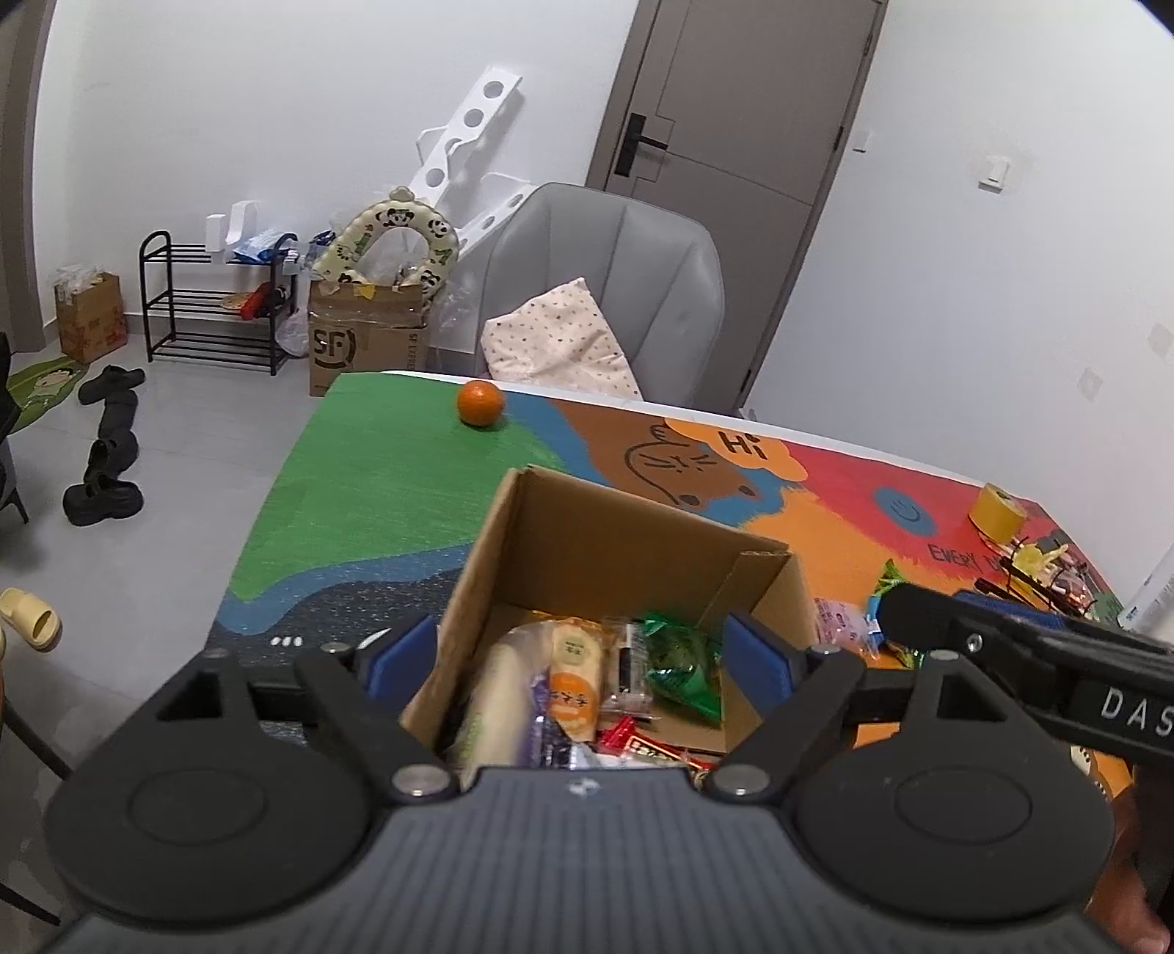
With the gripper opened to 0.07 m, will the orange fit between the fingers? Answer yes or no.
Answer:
Yes.
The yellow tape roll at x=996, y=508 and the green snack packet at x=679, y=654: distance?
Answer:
0.573 m.
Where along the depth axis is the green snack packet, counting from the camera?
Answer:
0.288 m.
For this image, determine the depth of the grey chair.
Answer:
1.061 m.
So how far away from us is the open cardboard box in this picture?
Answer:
0.282 m.
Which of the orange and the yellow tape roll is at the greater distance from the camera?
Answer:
The yellow tape roll.
